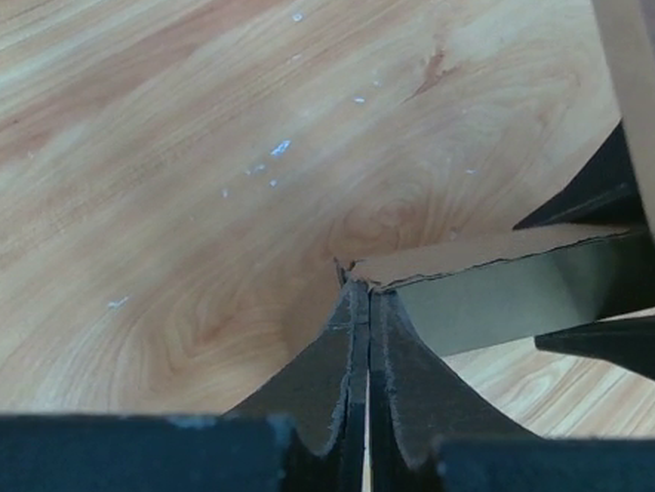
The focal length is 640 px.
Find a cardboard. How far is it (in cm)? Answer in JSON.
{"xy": [513, 285], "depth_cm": 16.3}
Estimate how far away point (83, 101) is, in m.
0.221
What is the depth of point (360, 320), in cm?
12.1
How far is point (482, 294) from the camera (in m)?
0.160
